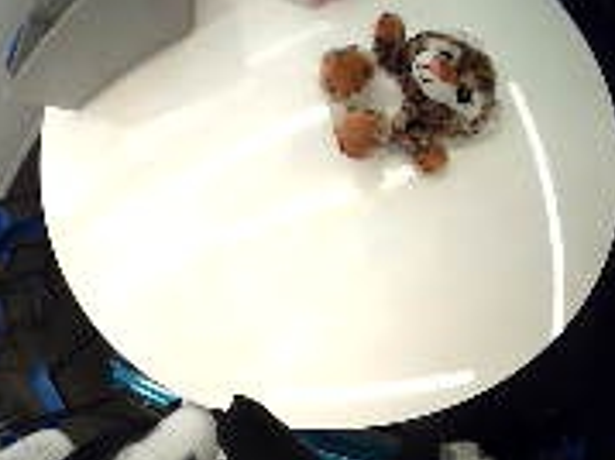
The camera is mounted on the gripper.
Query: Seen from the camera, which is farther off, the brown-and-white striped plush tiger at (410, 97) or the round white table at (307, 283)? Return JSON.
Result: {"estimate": "round white table"}
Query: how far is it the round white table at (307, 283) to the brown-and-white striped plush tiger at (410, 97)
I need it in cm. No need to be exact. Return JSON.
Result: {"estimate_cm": 20}
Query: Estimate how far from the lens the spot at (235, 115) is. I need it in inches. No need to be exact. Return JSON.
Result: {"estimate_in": 12}
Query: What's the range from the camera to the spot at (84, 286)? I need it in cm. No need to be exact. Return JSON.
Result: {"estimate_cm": 36}
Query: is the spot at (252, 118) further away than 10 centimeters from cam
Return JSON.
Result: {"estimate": true}
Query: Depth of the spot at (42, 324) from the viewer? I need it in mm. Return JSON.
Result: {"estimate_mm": 1587}
